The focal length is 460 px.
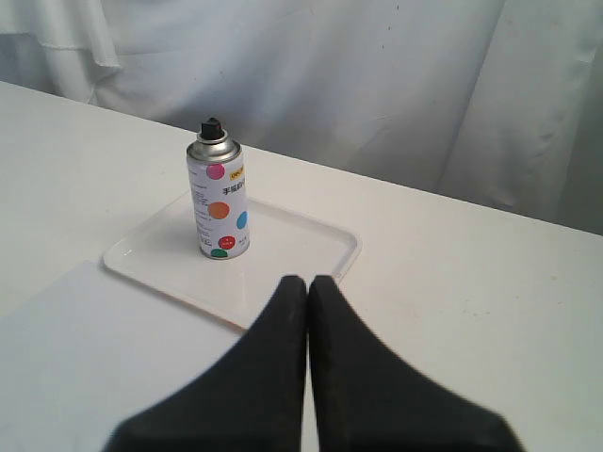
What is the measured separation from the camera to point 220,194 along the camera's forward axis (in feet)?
1.579

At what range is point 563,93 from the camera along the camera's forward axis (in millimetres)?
708

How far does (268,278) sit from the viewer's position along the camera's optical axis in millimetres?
522

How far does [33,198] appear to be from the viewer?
63.7cm

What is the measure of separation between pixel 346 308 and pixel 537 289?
50.5cm

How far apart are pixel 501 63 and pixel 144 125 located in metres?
0.606

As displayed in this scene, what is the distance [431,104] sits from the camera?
31.66 inches

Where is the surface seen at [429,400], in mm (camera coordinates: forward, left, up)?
(62, -17, -26)

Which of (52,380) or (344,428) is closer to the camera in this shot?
(344,428)

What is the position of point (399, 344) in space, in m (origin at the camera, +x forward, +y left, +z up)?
(0.456, -0.097, -0.136)

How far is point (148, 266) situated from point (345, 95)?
19.54 inches

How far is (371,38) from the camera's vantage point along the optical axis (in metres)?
0.792

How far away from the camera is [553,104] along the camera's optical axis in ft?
2.354

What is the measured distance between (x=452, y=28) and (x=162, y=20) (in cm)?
53.7

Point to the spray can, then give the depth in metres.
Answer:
(218, 203), 0.488 metres

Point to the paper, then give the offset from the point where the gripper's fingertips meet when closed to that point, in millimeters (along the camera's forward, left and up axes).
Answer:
(84, 358), offset (311, 200, -107)

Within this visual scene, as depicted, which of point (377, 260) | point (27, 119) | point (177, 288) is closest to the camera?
point (177, 288)

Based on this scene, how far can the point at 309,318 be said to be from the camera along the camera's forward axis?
9.7 cm

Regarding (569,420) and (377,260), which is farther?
(377,260)
